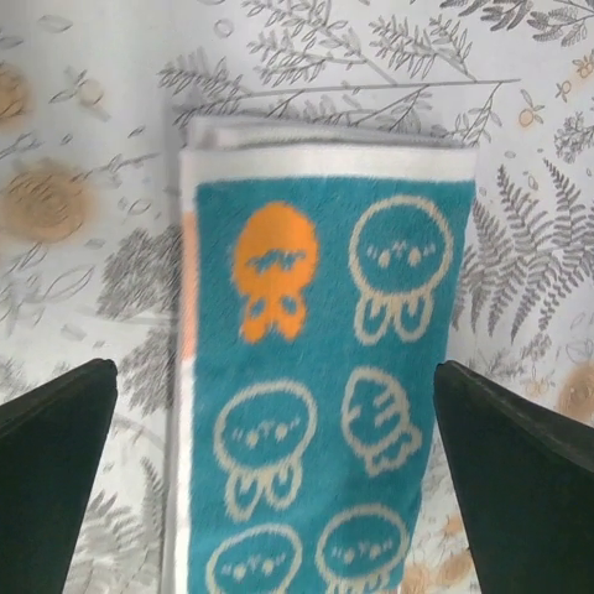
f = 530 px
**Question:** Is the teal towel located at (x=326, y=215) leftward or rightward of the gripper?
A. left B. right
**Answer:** B. right

